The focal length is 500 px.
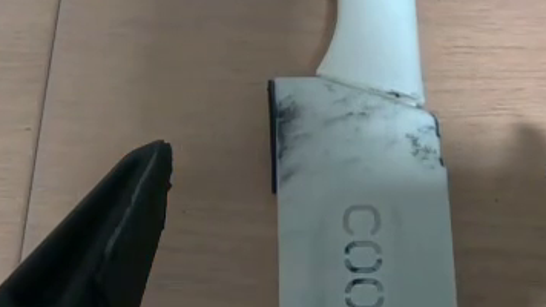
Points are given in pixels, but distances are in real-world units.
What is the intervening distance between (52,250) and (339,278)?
6.2 centimetres

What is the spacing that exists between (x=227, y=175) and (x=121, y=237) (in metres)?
0.055

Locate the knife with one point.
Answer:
(368, 278)

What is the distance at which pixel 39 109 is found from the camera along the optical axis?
161mm

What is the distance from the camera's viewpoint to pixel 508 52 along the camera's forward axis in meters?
0.156

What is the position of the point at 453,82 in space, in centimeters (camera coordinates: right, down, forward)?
(5.7, -2.2, 15.3)

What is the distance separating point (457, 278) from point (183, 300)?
75mm

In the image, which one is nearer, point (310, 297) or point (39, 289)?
point (39, 289)

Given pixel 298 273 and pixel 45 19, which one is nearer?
pixel 298 273

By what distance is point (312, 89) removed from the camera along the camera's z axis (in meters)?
0.135

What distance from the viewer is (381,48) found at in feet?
0.452

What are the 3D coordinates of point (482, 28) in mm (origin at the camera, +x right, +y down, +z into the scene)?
(69, -41, 160)

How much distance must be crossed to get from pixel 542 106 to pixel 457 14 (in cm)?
4.1

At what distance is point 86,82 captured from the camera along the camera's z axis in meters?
0.163

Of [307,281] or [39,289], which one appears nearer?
[39,289]

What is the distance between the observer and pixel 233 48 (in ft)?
0.539

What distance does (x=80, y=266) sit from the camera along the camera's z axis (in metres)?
0.090

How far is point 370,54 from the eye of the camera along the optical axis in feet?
0.451
